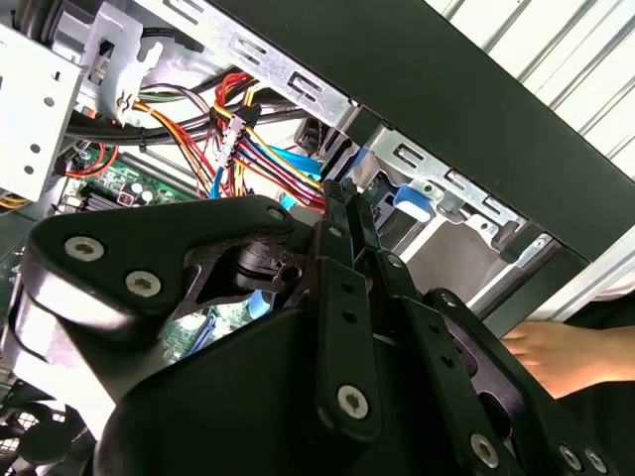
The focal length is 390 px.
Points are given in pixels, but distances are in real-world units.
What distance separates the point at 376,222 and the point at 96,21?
0.617 ft

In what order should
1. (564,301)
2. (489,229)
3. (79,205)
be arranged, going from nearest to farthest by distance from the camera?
(489,229), (79,205), (564,301)

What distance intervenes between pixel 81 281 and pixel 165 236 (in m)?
0.021

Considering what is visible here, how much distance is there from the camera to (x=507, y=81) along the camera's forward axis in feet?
0.440

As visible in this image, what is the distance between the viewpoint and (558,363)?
413mm

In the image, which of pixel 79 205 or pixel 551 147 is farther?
pixel 79 205

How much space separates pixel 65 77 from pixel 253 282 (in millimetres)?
99

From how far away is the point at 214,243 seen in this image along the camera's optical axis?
3.59 inches

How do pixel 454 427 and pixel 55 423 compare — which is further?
pixel 55 423

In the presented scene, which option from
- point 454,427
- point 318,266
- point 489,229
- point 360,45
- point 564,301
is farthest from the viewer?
point 564,301

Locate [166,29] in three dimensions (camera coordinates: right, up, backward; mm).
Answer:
(-102, 141, -264)

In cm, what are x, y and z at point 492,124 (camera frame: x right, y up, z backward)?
(6.4, 4.1, -14.2)

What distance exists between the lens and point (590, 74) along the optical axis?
30.8 centimetres

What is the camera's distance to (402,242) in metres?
0.191

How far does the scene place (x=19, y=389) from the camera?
34.1cm

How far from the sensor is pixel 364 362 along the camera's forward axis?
73 mm

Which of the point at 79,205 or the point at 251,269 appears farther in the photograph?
the point at 79,205

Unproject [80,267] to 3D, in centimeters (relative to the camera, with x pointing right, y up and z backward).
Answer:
(-4.0, -0.5, -6.5)

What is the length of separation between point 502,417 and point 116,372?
8.8 centimetres

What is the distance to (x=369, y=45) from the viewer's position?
12.5cm

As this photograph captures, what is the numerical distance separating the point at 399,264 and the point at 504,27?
25.2 cm

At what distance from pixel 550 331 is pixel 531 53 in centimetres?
29.5

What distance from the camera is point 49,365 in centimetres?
7.3
